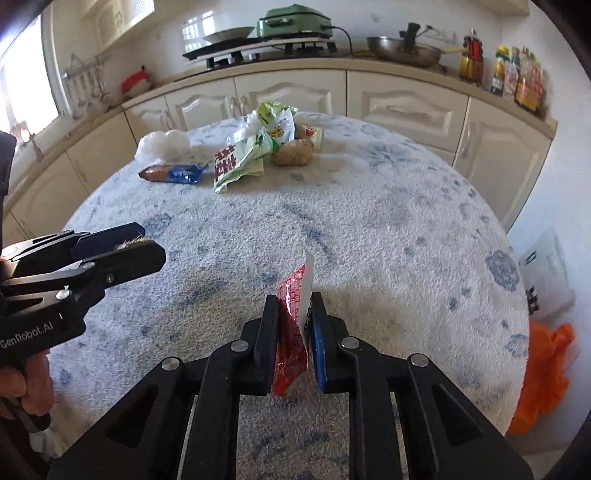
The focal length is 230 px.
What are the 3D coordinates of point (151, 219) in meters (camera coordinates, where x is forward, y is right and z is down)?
(0.198, -0.138, -0.023)

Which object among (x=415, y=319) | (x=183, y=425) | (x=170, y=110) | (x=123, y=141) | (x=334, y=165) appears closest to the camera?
(x=183, y=425)

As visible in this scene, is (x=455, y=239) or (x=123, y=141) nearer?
(x=455, y=239)

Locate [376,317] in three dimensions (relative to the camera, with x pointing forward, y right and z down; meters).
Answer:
(0.117, 0.048, 0.042)

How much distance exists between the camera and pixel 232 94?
71.0cm

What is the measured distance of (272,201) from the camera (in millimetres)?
194

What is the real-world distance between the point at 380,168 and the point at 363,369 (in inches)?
8.05

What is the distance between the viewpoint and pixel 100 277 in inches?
3.41

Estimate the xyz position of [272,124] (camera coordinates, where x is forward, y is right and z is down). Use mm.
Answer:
(276, -23, -158)

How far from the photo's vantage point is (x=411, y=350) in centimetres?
10.1

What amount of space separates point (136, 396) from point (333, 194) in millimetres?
191

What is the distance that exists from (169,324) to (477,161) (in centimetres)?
91.5

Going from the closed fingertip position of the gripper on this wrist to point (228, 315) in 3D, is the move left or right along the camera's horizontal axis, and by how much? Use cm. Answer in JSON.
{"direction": "left", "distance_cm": 3.7}

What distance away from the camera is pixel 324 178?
0.690 ft

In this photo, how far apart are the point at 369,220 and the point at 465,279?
87 mm

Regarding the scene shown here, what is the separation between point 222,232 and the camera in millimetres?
175

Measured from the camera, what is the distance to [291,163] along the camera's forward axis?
0.742 ft

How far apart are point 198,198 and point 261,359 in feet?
0.596

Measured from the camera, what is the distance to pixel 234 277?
0.478ft

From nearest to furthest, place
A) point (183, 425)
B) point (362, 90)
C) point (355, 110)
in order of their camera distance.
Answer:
point (183, 425), point (362, 90), point (355, 110)

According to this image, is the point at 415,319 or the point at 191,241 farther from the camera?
the point at 191,241

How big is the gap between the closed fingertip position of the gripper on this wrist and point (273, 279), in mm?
22

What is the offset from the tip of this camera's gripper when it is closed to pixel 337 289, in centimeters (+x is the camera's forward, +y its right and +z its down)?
(0.4, 2.7, -0.8)

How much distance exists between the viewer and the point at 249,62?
2.105 ft

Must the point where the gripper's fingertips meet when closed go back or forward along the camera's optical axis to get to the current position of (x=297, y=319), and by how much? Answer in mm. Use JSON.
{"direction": "back", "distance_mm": 31}

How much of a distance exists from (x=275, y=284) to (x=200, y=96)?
94.1 centimetres

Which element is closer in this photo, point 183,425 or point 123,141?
point 183,425
